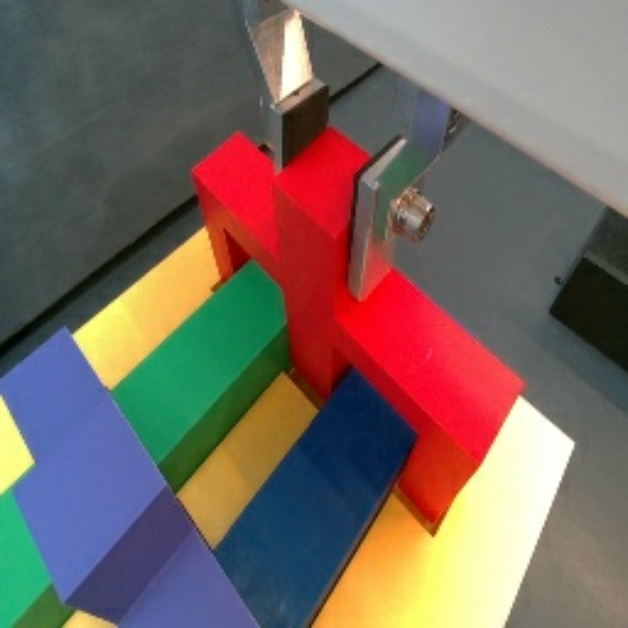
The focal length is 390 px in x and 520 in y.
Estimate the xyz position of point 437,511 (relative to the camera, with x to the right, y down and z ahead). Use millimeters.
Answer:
(58, 64, 167)

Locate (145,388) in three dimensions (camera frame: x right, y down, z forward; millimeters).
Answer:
(-72, 24, 171)

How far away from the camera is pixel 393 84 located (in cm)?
45.9

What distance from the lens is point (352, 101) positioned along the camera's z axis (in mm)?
438

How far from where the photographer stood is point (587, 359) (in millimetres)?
282

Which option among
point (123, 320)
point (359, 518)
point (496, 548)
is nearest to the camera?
point (359, 518)

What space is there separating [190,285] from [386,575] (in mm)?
160

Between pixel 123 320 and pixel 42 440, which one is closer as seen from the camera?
pixel 42 440

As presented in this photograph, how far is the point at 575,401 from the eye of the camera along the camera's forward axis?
0.873 feet

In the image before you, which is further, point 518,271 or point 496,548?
point 518,271

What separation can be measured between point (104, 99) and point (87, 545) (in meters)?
0.287

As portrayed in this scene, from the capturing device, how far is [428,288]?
0.311m

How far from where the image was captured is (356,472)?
0.511ft

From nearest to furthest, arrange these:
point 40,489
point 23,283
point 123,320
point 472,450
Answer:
1. point 40,489
2. point 472,450
3. point 123,320
4. point 23,283

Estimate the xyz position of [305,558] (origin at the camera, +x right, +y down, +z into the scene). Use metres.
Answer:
(0.000, 0.067, 0.140)

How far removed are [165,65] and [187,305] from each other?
0.191 metres

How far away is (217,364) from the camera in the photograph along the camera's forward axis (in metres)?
0.178

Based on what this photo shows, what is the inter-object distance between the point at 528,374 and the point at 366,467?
0.593 feet

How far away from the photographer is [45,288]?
28.1cm

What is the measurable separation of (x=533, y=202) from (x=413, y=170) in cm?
32.0

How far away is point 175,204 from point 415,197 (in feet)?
0.882

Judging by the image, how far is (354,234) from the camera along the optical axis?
0.393 ft
